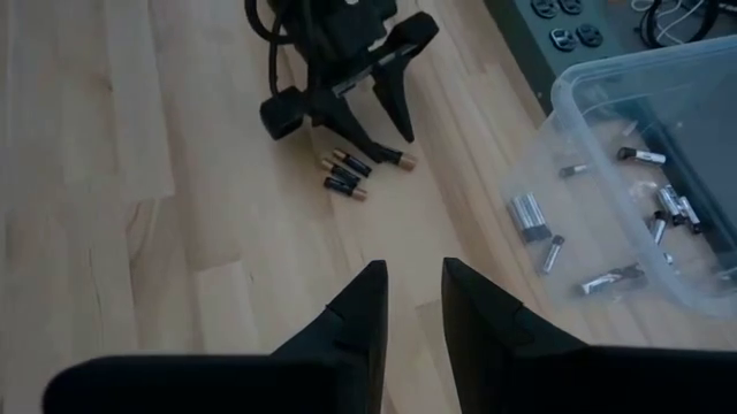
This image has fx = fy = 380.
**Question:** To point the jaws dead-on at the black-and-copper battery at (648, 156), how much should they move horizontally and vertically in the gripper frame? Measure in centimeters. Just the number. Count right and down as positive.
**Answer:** 30.6, 3.8

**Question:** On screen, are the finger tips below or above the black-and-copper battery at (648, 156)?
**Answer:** below

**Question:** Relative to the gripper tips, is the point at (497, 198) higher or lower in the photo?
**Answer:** higher

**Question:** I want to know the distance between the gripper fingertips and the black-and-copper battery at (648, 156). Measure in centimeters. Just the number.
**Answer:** 44.6

